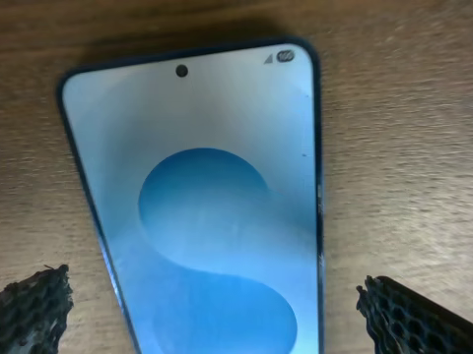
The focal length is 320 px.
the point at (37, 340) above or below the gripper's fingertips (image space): below
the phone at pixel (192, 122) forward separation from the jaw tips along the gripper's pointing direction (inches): 0.8
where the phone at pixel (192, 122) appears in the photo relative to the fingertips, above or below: above
